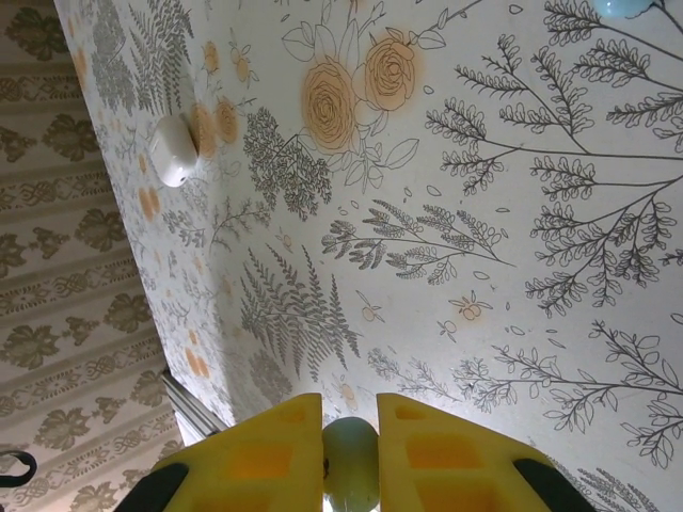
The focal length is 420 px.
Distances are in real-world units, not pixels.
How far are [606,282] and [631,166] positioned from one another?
1.35 inches

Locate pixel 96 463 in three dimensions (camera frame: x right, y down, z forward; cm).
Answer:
(-40.3, 33.8, 66.9)

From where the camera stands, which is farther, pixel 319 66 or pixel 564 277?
pixel 319 66

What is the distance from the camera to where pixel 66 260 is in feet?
2.05

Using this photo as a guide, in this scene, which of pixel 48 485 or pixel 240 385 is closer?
pixel 240 385

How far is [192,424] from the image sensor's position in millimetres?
613

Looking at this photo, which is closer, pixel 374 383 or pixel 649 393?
pixel 649 393

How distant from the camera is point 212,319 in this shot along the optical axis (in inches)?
16.28

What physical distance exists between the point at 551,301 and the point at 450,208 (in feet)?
0.16

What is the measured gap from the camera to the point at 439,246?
16.8 centimetres

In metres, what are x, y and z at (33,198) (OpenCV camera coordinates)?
(-0.448, -0.082, 0.593)

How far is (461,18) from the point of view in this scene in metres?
0.13

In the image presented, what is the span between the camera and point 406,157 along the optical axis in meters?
0.17

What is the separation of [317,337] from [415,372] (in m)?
0.08

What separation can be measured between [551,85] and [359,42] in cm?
8.2

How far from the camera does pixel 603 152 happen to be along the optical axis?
0.11m

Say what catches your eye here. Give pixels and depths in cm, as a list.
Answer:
- earbud [173, 152]: 30.8 cm

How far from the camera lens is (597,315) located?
5.05 inches
